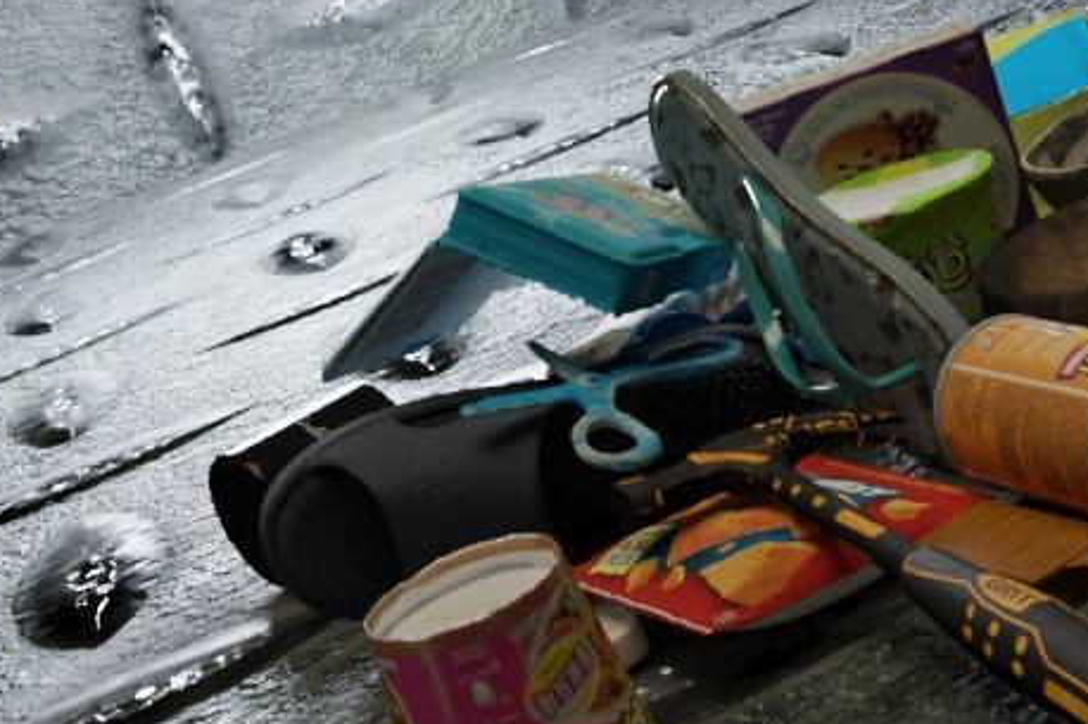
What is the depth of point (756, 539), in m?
0.889
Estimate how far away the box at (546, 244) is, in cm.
107.8
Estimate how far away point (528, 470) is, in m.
0.953
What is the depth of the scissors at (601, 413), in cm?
96.2
